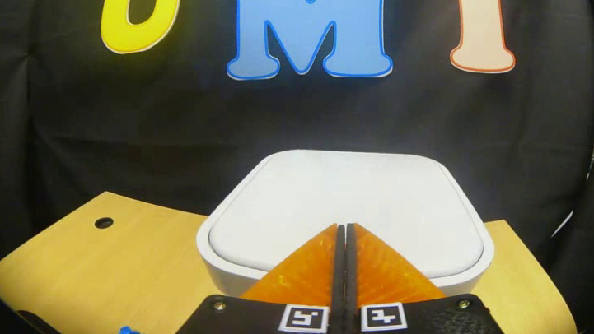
point-to-point distance pixel column 444, row 270–the bin at column 220, row 262: 135 mm
farthest of the bin at column 220, row 262 and pixel column 391, row 105: pixel column 391, row 105
pixel column 145, row 147 depth (from camera): 590 mm
